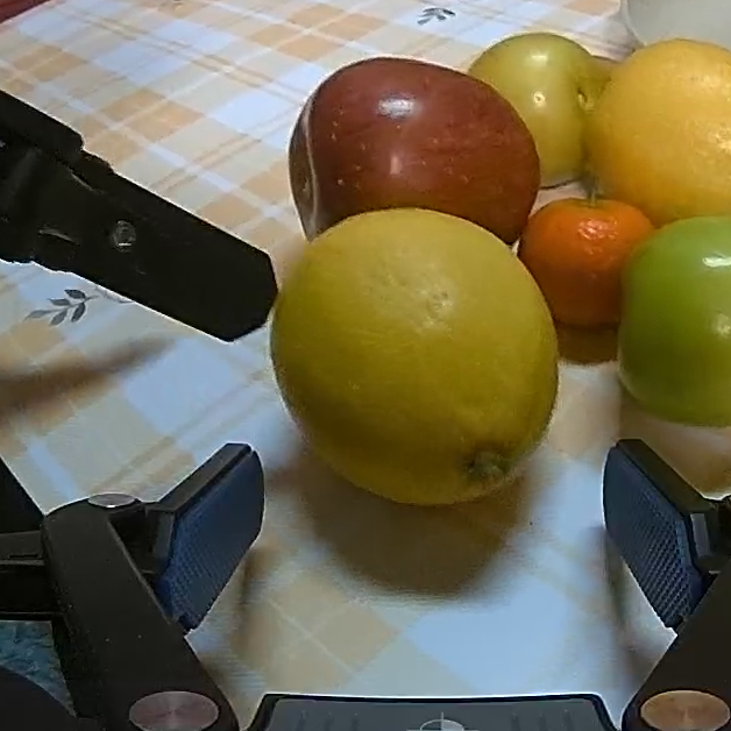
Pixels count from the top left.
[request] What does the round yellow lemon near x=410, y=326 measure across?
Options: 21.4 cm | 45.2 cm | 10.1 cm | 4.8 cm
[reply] 4.8 cm
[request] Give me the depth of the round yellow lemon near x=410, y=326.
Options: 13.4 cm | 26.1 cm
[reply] 13.4 cm
